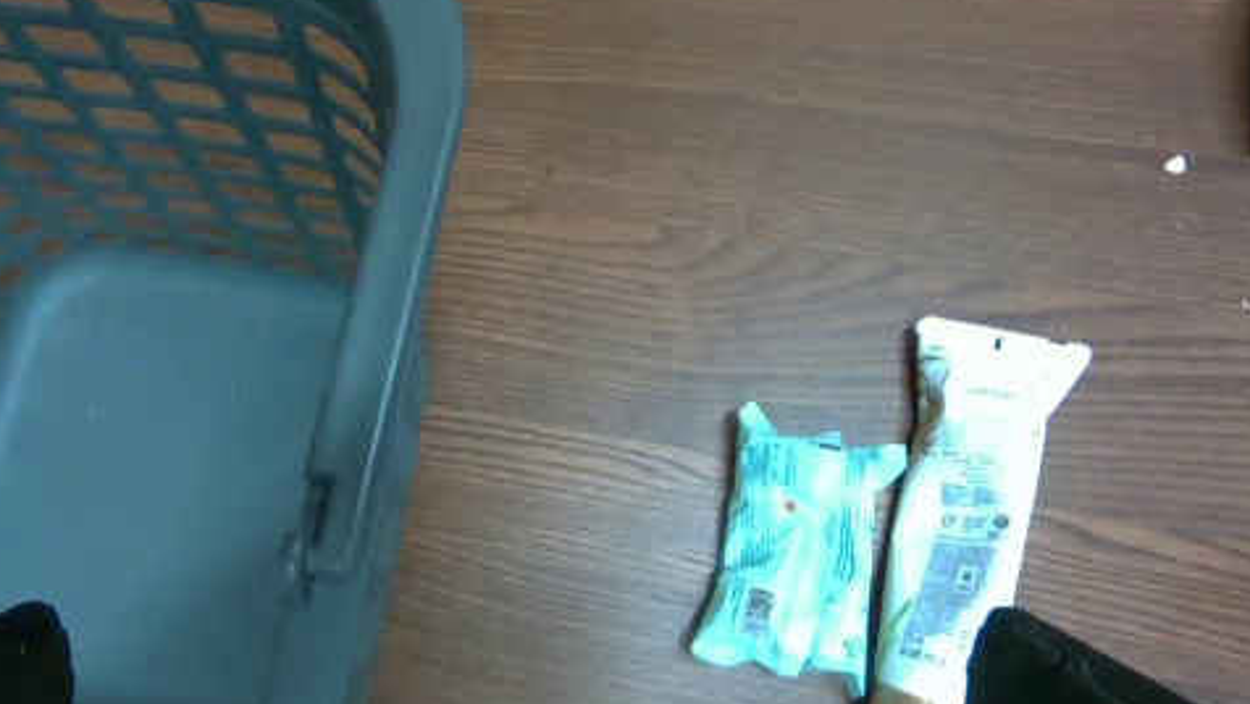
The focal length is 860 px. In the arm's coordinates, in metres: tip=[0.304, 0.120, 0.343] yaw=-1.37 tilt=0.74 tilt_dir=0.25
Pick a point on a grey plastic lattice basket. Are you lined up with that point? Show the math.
Grey plastic lattice basket: pixel (64, 101)
Where the gripper would land if lowered vertically: (533, 609)
Error right in the picture ≈ -0.173 m
Error up in the picture ≈ 0.182 m
Picture right, in the arm's axes = (cos(yaw), sin(yaw)) = (cos(-1.37), sin(-1.37)) = (0.199, -0.980)
Picture up, in the arm's axes = (-sin(yaw), cos(yaw)) = (0.980, 0.199)
Move = error right × picture right + error up × picture up = -0.173 × (0.199, -0.980) + 0.182 × (0.980, 0.199) = (0.144, 0.206) m
New position = tip + move = (0.304, 0.120) + (0.144, 0.206) = (0.448, 0.326) m
Length of the move = √(0.144² + 0.206²) = 0.251 m
Lined up (within 0.02 m)? 0.251 ≥ 0.02, so no
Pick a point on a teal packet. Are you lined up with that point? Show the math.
Teal packet: pixel (794, 584)
Where the gripper would land if lowered vertically: (533, 609)
Error right in the picture ≈ 0.123 m
Error up in the picture ≈ 0.014 m
Picture right, in the arm's axes = (cos(yaw), sin(yaw)) = (cos(-1.37), sin(-1.37)) = (0.199, -0.980)
Picture up, in the arm's axes = (-sin(yaw), cos(yaw)) = (0.980, 0.199)
Move = error right × picture right + error up × picture up = 0.123 × (0.199, -0.980) + 0.014 × (0.980, 0.199) = (0.038, -0.118) m
New position = tip + move = (0.304, 0.120) + (0.038, -0.118) = (0.342, 0.002) m
Length of the move = √(0.038² + (-0.118)²) = 0.124 m
Lined up (within 0.02 m)? 0.124 ≥ 0.02, so no
